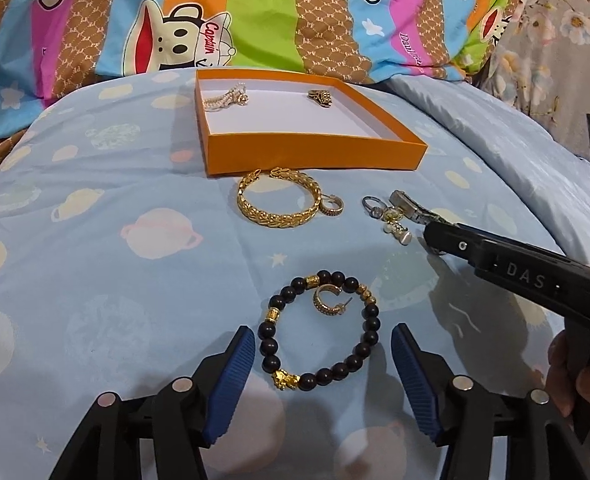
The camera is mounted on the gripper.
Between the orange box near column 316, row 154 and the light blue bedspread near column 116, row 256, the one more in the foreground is the light blue bedspread.
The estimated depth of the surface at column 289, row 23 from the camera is 0.443 metres.
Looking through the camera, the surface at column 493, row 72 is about 0.803 metres away.
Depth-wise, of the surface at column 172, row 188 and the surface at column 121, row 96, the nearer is the surface at column 172, row 188.
